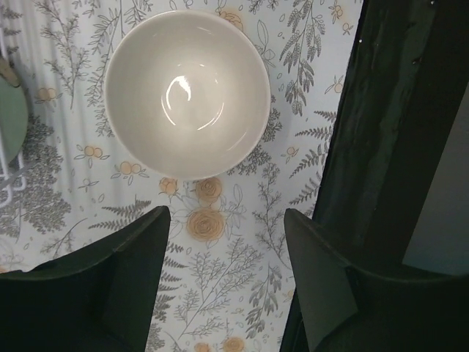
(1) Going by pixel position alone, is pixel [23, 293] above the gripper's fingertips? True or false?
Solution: False.
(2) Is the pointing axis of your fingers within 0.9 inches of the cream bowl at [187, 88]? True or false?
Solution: False.
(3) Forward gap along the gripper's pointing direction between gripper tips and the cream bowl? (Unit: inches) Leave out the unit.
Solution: 5.8
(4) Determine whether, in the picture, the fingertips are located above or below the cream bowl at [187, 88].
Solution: Below.
